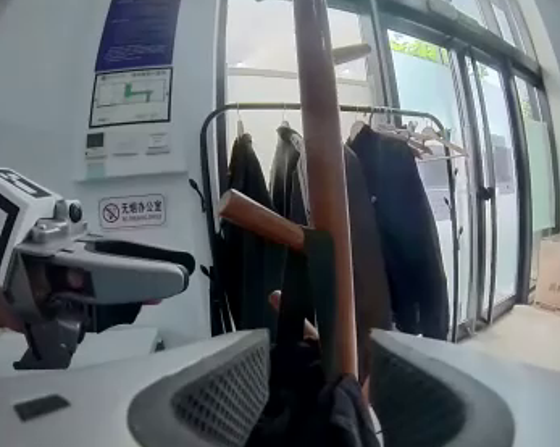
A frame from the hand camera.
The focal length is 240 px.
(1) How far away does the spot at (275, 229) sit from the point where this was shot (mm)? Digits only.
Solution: 159
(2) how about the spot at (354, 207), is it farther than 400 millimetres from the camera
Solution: yes
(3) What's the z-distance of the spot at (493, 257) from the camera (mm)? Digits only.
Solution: 1468
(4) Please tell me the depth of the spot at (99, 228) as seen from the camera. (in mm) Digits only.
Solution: 782
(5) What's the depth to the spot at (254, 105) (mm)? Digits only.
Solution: 788
